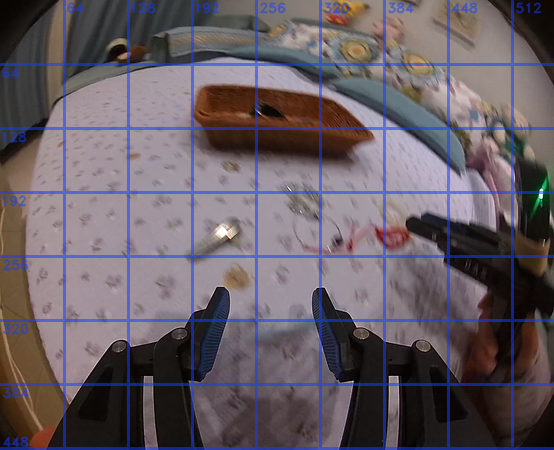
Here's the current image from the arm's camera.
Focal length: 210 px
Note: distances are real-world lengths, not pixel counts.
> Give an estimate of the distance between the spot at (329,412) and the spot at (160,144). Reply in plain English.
35.6 centimeters
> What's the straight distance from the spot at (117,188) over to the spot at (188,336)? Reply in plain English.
Around 20.5 centimeters, point to point.
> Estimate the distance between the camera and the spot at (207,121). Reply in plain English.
Approximately 22.9 centimeters.
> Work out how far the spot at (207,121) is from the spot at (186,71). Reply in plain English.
Roughly 67.8 centimeters in a straight line.
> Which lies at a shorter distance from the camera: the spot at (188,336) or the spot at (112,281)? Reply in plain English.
Pretty sure it's the spot at (188,336).
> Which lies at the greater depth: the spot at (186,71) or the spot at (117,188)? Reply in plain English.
The spot at (186,71).
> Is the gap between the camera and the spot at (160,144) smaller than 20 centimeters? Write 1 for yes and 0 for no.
0
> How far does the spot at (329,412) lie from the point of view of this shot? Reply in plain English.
Maybe 10.8 centimeters.
